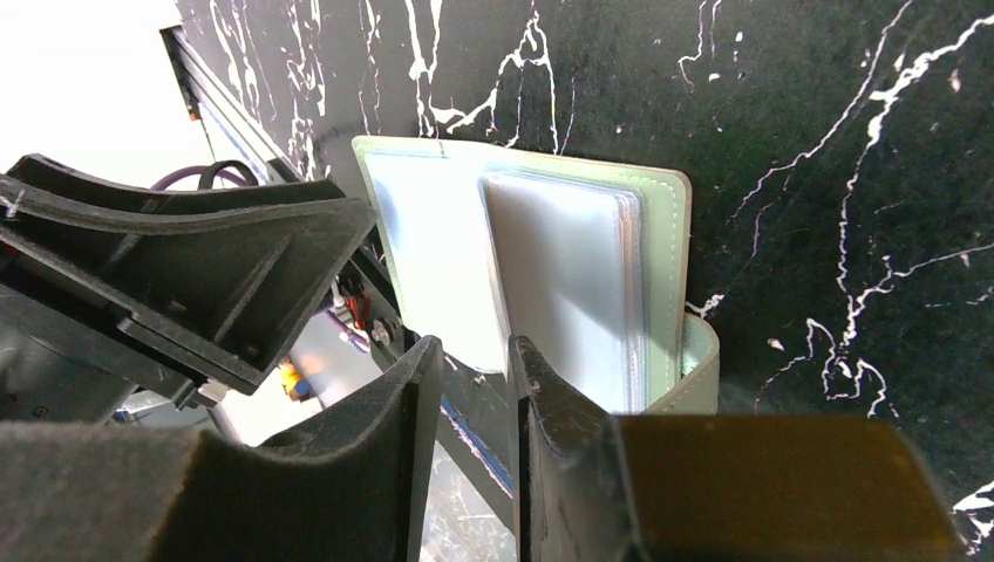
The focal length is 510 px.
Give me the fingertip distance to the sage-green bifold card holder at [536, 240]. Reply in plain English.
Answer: 0.047 m from the fingertips.
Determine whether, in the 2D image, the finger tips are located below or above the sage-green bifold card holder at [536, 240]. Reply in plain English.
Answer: In the 2D image, the finger tips are below the sage-green bifold card holder at [536, 240].
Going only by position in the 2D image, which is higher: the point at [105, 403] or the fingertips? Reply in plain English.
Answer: In the 2D image, the fingertips appear higher than the point at [105, 403].
